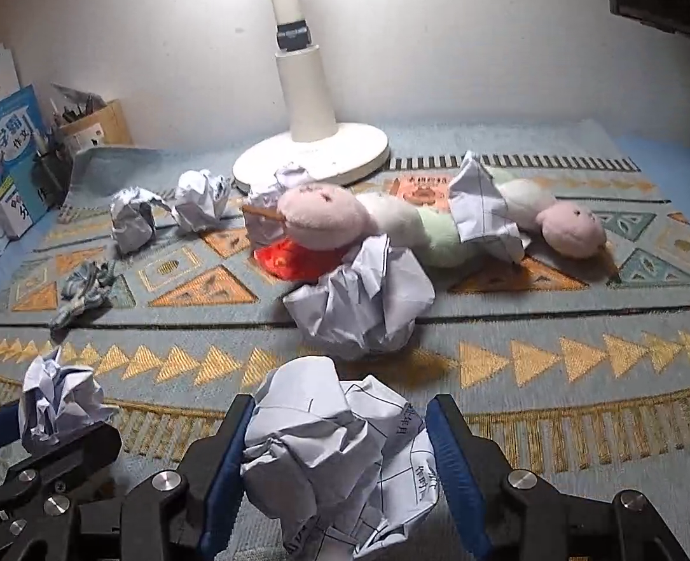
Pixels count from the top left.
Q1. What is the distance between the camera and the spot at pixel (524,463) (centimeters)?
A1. 12.9

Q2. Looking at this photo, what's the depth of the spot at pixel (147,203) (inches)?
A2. 11.7

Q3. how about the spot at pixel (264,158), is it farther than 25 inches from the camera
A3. no

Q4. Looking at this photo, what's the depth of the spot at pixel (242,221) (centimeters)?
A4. 31.1

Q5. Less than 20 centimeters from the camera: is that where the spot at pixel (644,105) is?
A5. no

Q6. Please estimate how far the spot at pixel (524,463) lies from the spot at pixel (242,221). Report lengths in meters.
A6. 0.266

